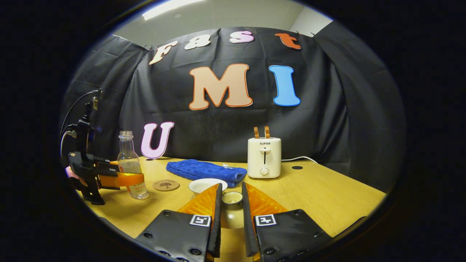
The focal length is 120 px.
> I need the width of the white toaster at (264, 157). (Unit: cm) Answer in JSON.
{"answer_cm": 12.7}
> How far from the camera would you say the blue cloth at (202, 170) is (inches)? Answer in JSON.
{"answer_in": 17.7}
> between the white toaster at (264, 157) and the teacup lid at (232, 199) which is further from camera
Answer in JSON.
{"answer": "white toaster"}
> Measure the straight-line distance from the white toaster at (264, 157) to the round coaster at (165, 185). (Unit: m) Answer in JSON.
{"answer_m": 0.368}
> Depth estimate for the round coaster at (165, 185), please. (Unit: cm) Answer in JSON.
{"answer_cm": 31.4}
